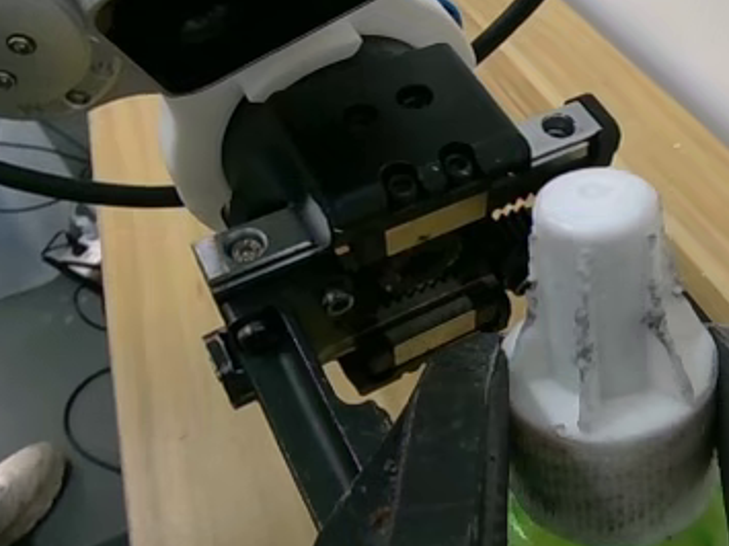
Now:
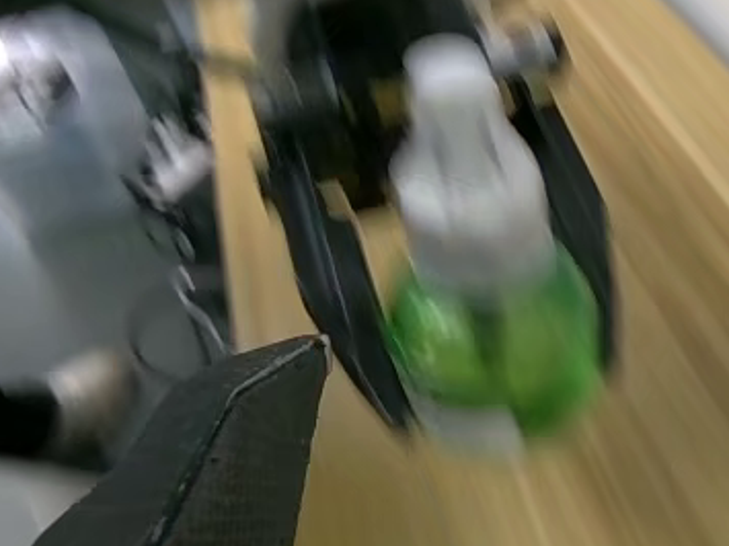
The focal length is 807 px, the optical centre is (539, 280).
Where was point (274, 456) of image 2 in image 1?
on the gripper
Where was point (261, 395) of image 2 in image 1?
on the gripper
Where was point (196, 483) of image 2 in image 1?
on the gripper
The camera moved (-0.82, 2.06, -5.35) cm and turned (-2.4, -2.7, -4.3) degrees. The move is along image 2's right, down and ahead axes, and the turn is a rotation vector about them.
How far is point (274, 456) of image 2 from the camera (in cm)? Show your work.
Match in image 1: it moves with the camera, so can't triangulate
Depth by eye ≈ 8.4 cm
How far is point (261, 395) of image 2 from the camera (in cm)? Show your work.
Match in image 1: it moves with the camera, so can't triangulate
Depth by eye ≈ 8.2 cm
